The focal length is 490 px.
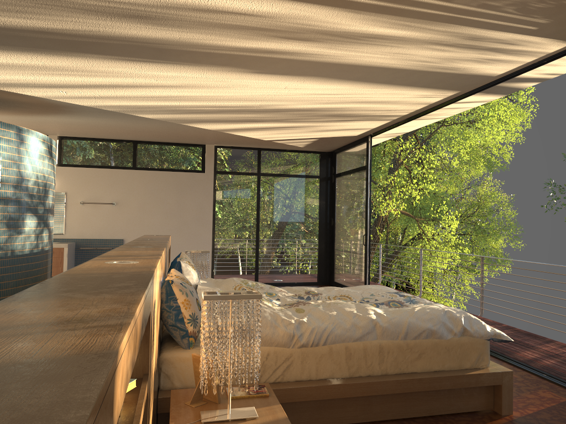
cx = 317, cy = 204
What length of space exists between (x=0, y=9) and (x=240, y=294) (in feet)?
4.67

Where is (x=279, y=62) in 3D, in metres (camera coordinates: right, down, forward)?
(-0.23, -0.87, 2.98)

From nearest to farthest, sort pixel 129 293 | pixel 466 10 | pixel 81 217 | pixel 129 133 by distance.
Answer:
1. pixel 129 293
2. pixel 466 10
3. pixel 129 133
4. pixel 81 217

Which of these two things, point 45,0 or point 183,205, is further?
point 183,205

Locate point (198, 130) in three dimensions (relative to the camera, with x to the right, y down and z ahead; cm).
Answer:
(-128, -80, 526)

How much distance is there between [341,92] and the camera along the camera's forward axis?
4.08 metres

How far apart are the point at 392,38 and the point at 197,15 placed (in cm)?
118

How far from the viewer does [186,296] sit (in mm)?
2713

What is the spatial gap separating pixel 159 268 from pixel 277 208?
6.56m

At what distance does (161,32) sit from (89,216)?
6453 mm

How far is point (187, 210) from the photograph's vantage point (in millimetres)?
8326

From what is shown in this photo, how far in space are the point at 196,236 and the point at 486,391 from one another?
6.18 m

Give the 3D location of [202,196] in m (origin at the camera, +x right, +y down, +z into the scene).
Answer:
(-1.97, -0.15, 8.40)

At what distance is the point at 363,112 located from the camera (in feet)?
17.2

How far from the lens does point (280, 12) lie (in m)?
2.21

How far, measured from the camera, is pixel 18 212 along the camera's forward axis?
3033 millimetres

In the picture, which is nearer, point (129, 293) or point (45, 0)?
point (129, 293)

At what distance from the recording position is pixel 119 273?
1.74m

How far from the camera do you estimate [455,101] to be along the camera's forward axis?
17.1 ft

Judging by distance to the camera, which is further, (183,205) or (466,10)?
(183,205)

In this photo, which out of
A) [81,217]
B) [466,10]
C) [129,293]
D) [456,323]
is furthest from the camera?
[81,217]

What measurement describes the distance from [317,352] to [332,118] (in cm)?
314

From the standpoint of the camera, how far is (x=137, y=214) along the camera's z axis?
8.11 m
